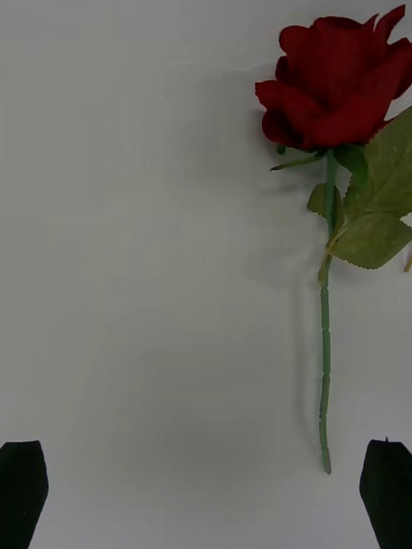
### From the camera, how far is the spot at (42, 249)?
21.9cm

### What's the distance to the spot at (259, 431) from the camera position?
27.0cm

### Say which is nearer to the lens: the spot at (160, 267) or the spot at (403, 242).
The spot at (403, 242)

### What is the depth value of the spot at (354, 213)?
20.9cm

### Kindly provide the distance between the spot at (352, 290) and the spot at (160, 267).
14.0cm

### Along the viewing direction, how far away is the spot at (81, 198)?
21.7cm

